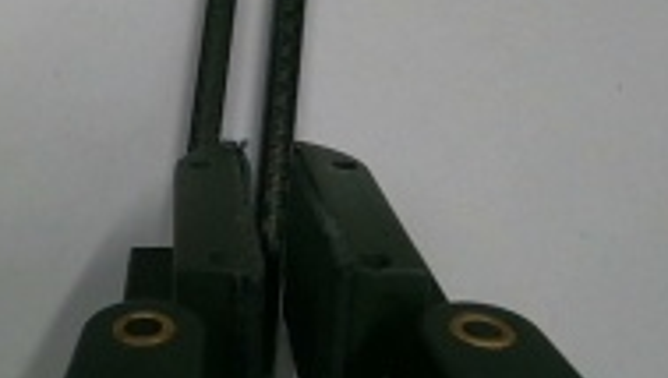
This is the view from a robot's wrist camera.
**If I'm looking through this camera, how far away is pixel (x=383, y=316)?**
about 7.6 cm

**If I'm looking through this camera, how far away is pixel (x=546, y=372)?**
about 6.7 cm

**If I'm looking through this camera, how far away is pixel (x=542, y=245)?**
about 12.7 cm

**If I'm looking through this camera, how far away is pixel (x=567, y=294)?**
about 12.3 cm

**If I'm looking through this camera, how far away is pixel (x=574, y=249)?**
about 12.7 cm

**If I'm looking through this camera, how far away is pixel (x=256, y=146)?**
about 11.0 cm

